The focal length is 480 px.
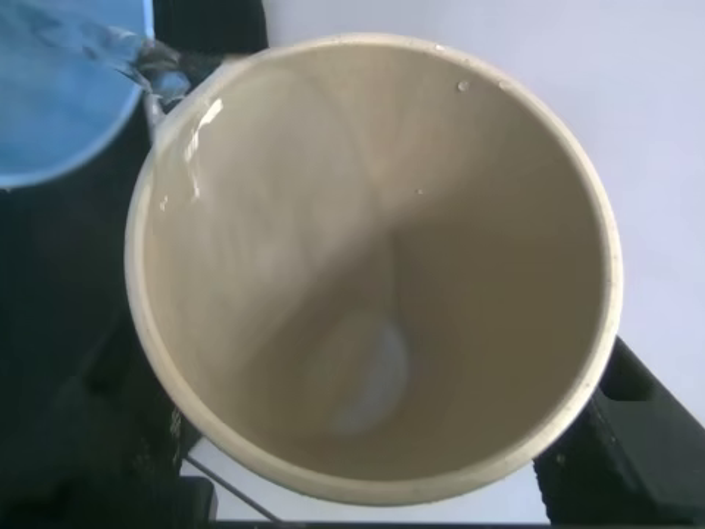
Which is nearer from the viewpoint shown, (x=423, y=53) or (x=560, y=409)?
(x=560, y=409)

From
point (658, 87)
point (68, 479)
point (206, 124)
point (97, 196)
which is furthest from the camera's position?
point (658, 87)

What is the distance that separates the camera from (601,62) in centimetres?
35.3

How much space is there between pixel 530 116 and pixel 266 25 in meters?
0.278

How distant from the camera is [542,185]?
92 millimetres

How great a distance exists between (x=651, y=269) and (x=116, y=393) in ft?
1.305

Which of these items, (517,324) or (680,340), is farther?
(680,340)

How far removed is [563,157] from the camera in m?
0.086

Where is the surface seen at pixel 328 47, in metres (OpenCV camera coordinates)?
(-0.005, -0.040, 0.087)

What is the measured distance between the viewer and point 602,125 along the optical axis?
356 millimetres

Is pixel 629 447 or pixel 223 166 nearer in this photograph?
pixel 629 447

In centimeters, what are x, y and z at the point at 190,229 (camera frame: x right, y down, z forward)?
(-3.1, -0.7, 8.9)

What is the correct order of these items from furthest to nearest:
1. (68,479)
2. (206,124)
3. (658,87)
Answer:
(658,87), (206,124), (68,479)

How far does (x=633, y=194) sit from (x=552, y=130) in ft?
1.053

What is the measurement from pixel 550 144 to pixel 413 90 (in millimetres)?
28

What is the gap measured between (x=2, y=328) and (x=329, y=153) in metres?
0.195

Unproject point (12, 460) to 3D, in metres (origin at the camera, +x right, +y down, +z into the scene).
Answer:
(-0.047, 0.027, 0.062)

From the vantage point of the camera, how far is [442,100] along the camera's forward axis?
96 millimetres

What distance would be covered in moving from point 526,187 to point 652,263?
336 millimetres

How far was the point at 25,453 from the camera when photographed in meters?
0.063

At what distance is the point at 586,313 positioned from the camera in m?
0.078

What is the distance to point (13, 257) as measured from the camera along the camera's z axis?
0.205 m

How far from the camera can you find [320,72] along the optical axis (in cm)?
9.1
